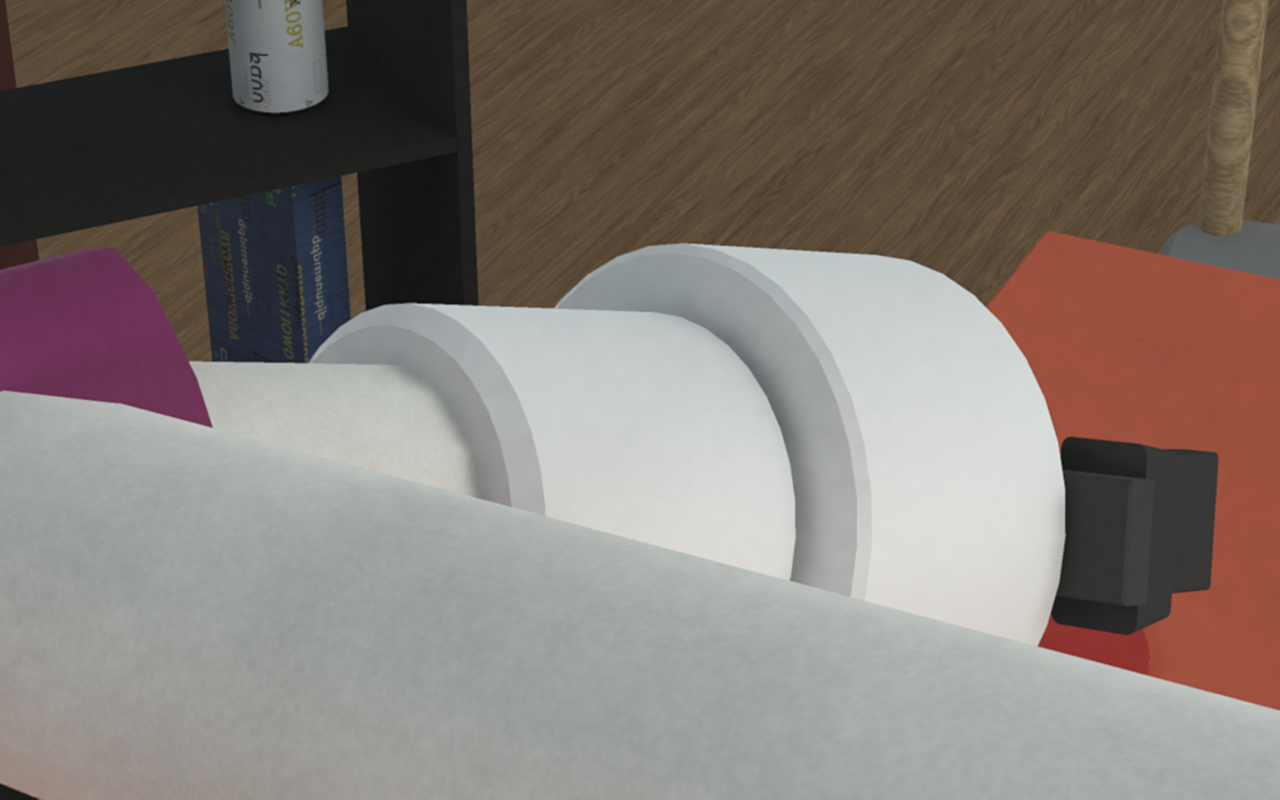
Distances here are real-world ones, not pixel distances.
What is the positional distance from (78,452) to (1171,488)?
0.19 meters

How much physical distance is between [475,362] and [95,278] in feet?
0.19

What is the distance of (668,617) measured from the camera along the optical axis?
0.790 ft

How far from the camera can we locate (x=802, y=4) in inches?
129.30

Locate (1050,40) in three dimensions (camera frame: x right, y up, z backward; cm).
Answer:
(47.2, 41.3, -319.0)

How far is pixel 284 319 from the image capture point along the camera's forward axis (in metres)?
1.61

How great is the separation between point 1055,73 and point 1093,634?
2.44 m

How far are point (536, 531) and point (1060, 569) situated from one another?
0.551 ft

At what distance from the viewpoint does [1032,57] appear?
3.15m

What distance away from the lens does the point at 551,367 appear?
365mm

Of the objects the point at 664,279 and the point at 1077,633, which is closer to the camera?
the point at 664,279

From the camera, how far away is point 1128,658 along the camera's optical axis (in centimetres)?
72.1

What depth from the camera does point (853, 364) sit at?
38.8 cm

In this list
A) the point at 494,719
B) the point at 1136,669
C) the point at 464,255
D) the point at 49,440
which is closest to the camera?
the point at 494,719

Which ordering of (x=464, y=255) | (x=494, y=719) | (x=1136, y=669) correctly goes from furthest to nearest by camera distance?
1. (x=464, y=255)
2. (x=1136, y=669)
3. (x=494, y=719)

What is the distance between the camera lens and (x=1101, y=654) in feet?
2.37

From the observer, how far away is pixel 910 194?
9.367ft

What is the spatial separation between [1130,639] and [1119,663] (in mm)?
11

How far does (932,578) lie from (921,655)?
16.2cm

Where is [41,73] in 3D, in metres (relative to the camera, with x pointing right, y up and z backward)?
(-0.674, 0.368, -3.124)

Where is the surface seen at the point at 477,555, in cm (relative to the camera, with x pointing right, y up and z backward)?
(-1.5, -1.4, -25.6)

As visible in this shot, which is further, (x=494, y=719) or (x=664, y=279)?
(x=664, y=279)

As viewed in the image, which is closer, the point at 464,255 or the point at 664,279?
the point at 664,279
